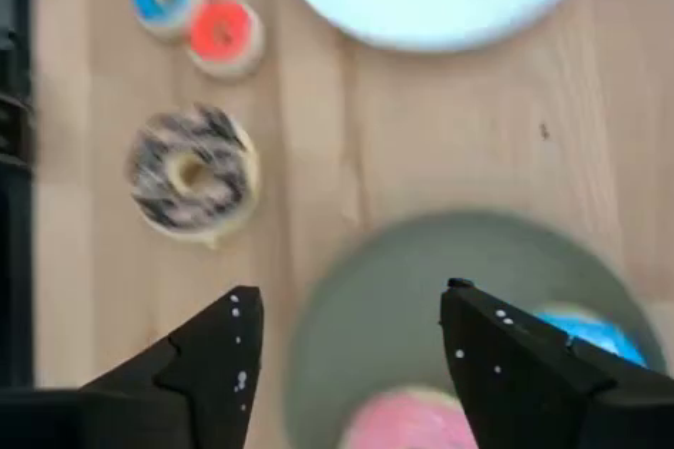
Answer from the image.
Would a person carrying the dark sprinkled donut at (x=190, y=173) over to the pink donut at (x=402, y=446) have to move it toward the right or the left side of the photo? Right.
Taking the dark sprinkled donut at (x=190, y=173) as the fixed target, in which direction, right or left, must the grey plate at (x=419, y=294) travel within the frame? Left.
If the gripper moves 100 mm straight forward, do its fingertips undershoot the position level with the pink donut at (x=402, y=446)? No.
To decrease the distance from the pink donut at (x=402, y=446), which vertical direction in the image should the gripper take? Down.
